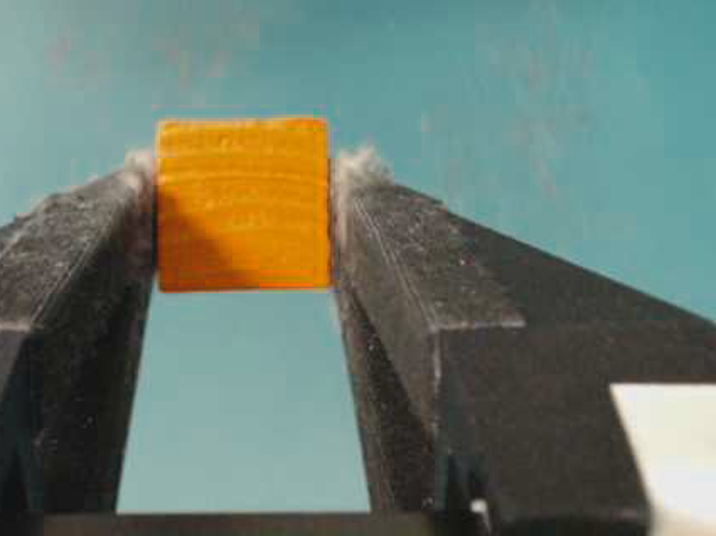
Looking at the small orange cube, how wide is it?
Roughly 0.022 meters
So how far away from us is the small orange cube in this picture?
Roughly 0.139 meters
